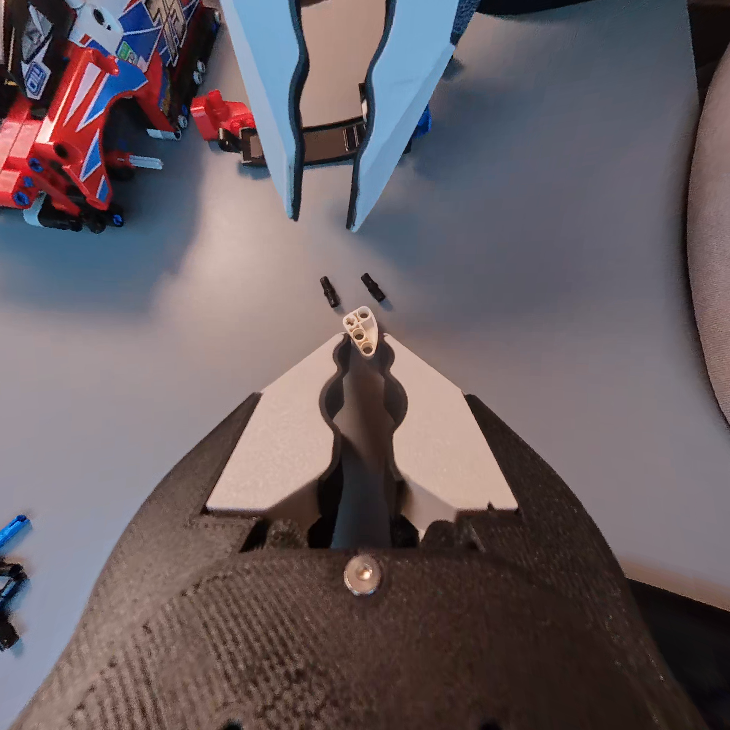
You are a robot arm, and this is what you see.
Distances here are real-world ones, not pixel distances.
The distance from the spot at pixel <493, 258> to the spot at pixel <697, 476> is 0.140 m.
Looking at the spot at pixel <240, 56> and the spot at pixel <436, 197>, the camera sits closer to the spot at pixel <240, 56>.
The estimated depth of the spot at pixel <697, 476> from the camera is 0.142 m.
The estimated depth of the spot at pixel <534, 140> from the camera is 0.179 m.
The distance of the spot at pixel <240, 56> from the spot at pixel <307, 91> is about 0.114 m.
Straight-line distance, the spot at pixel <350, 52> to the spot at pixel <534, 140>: 0.127 m.
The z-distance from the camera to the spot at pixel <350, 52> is 0.192 m.
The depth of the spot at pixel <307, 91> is 0.187 m.
